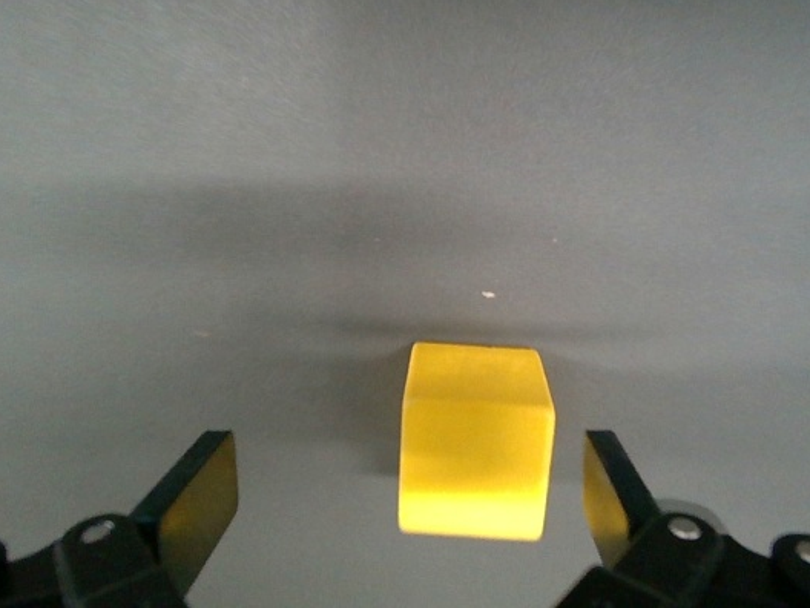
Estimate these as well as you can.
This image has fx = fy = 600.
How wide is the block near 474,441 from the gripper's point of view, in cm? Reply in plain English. Just about 5.2 cm.
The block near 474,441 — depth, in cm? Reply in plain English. I'd estimate 19.9 cm.
